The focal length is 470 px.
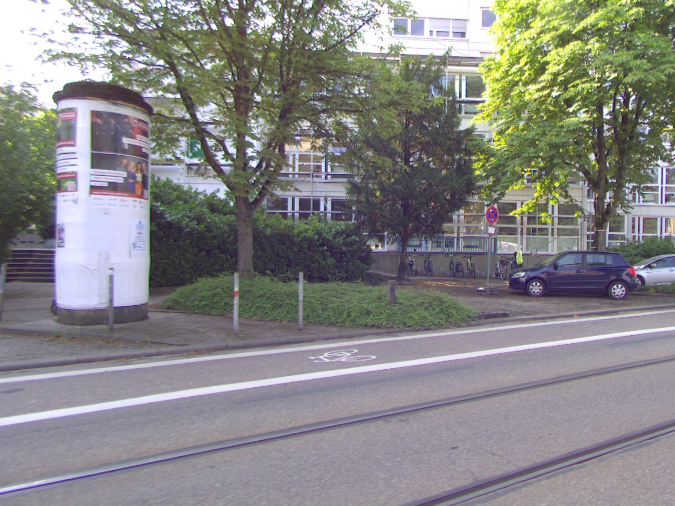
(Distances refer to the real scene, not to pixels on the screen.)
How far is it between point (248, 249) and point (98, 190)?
4.57 meters

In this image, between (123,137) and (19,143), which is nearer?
(123,137)

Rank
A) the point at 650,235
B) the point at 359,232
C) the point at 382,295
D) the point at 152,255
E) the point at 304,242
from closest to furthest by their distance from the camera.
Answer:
the point at 152,255, the point at 382,295, the point at 304,242, the point at 359,232, the point at 650,235

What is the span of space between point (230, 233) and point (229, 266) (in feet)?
3.23

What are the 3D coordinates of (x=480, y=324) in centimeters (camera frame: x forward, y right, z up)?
(923, 286, -137)

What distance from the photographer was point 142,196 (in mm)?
9127

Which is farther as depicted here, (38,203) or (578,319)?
(38,203)

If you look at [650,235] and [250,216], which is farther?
[650,235]

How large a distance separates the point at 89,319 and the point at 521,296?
36.1 ft

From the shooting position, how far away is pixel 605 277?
1480cm

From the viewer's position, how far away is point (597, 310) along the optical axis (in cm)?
1116

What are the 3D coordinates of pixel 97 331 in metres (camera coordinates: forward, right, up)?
(8.35, -4.05, -1.28)

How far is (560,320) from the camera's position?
31.6 ft

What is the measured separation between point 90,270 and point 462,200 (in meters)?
13.6

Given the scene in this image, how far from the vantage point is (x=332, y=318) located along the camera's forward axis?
31.0ft

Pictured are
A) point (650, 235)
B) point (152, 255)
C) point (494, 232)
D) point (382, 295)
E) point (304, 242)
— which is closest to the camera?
point (152, 255)

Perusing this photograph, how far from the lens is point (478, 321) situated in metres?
9.61

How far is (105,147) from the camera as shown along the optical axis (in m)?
12.5

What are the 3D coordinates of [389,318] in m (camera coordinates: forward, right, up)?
(9.62, 1.09, -1.30)

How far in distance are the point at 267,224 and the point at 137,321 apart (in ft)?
23.4

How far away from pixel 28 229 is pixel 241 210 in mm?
6995

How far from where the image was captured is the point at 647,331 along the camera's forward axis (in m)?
8.05

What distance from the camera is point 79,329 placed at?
27.9ft
